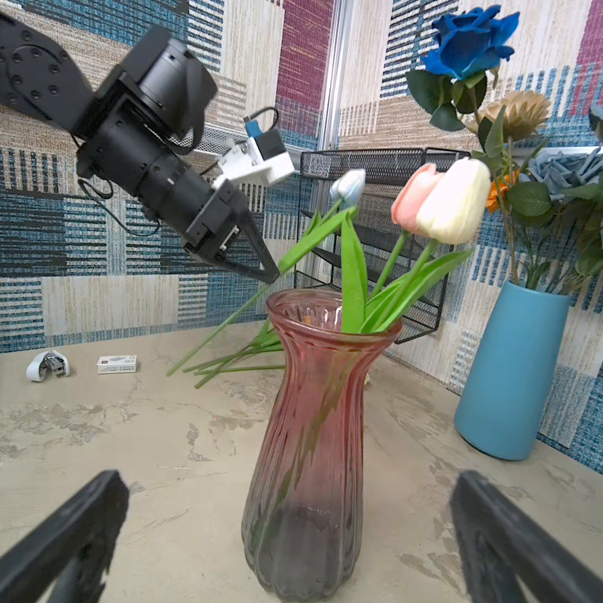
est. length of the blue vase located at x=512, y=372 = 21 centimeters.
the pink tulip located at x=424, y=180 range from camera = 23 centimeters.
